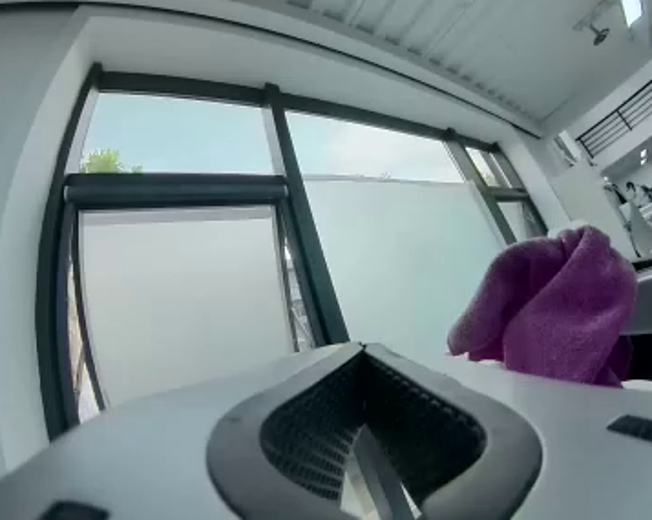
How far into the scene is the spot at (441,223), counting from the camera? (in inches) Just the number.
63.2
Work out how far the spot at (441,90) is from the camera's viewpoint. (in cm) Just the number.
167.8
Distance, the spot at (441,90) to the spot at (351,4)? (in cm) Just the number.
94.8
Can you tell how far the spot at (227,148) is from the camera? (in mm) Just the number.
1150
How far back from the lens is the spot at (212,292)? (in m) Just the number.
1.013
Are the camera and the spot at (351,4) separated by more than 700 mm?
Yes.
